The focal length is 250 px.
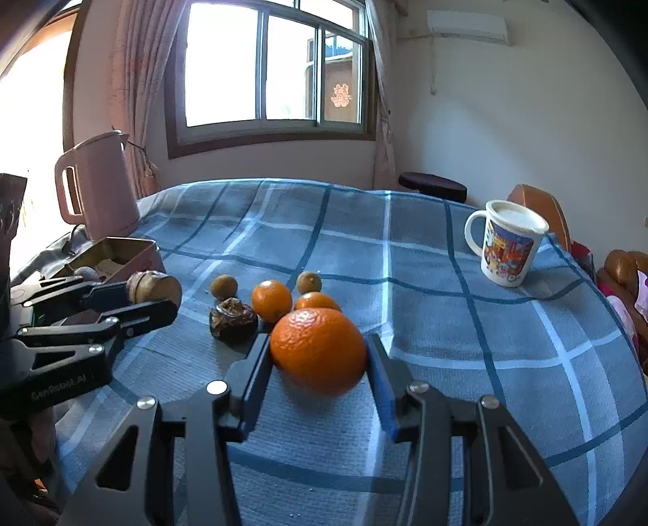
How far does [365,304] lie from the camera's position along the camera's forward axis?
0.238 m

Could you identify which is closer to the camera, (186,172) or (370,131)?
(186,172)

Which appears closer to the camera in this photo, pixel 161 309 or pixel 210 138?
pixel 161 309

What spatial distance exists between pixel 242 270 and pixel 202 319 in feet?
0.285

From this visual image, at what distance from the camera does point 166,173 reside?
0.996m

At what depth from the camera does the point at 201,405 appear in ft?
0.211

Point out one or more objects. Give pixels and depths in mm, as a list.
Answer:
- orange [318, 350]: 95 mm

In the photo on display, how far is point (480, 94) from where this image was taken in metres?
1.391

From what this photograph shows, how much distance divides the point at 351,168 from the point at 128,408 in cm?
223.1

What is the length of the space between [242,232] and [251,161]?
1.192 metres

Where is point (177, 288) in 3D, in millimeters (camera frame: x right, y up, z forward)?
(-94, -8, 150)

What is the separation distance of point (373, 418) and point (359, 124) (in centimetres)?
240.6

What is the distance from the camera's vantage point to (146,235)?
37.6cm

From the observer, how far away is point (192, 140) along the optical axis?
3.429 feet

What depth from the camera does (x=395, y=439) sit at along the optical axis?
0.062 meters

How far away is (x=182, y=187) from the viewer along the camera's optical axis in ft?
1.554

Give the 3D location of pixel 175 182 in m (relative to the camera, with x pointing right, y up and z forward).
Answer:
(-0.716, 0.485, 1.055)

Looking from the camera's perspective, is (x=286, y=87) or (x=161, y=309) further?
(x=286, y=87)
